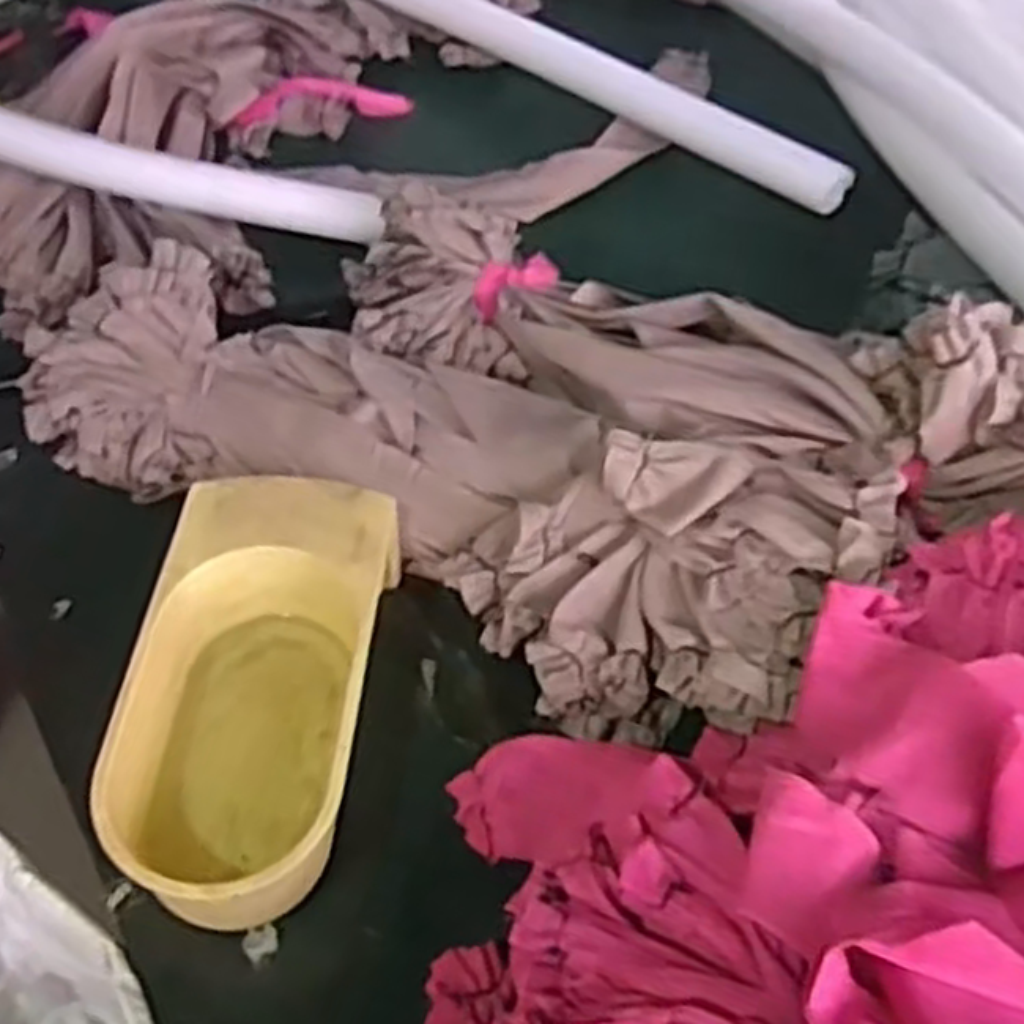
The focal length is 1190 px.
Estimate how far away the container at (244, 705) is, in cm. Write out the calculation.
Edge pixels: (296, 479), (187, 924)
Actual span ≈ 29.0 cm
Apparent span = √((296 − 187)² + (924 − 479)²) = 458 px
Distance = focal length × actual span / apparent span = 1190 × 29.0 / 458 = 75.3 cm
